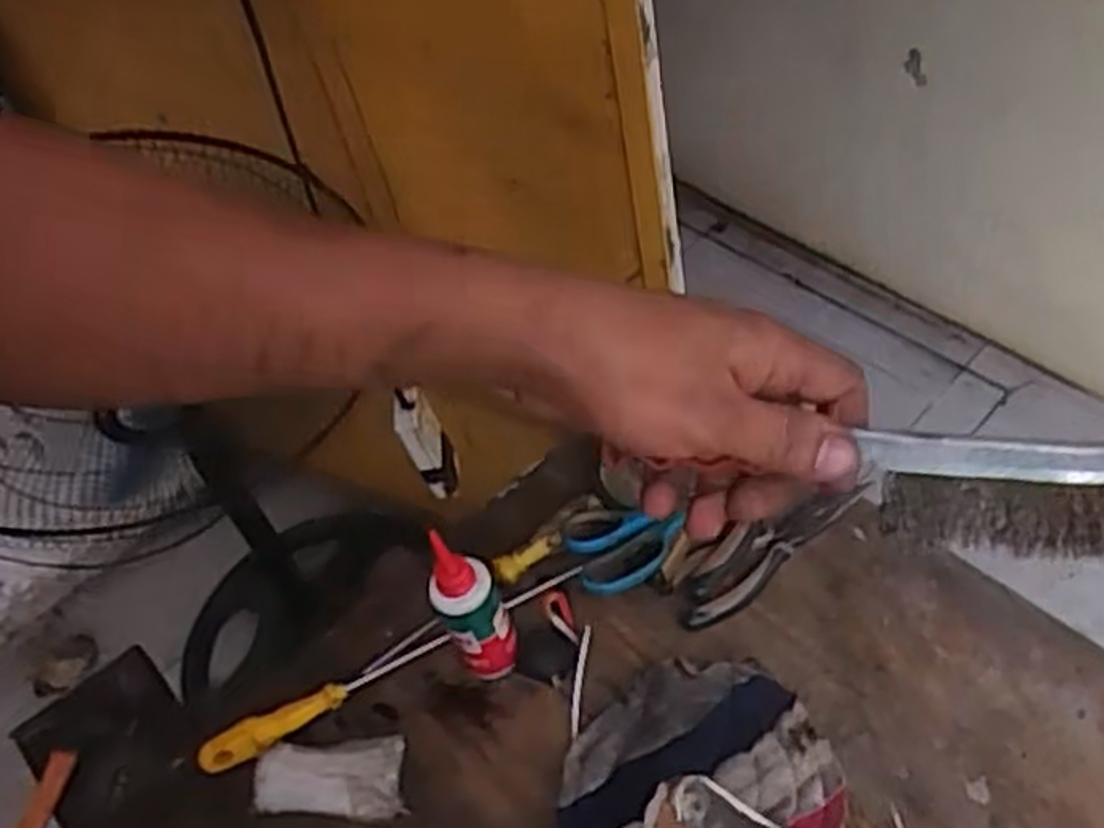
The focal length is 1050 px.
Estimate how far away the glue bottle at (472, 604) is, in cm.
73.6
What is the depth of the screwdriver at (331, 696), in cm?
77.8
